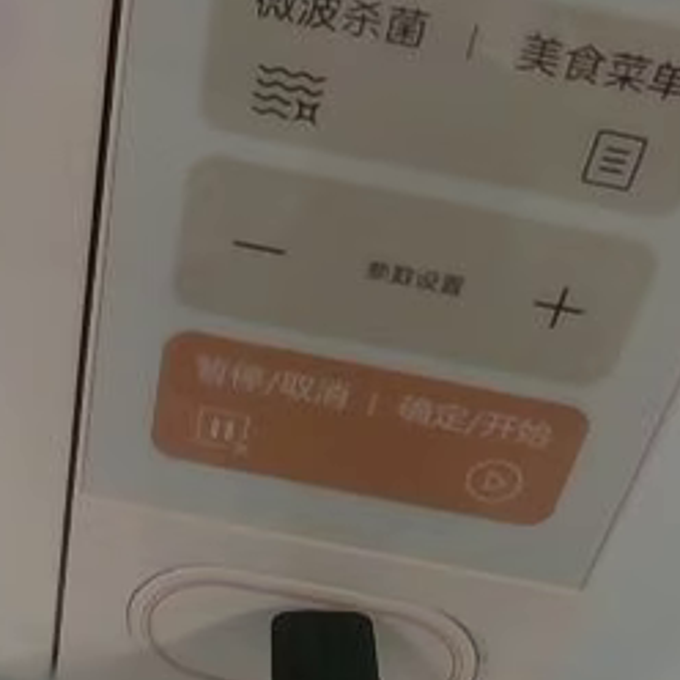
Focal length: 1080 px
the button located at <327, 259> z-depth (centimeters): 14
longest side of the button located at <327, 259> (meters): 0.06
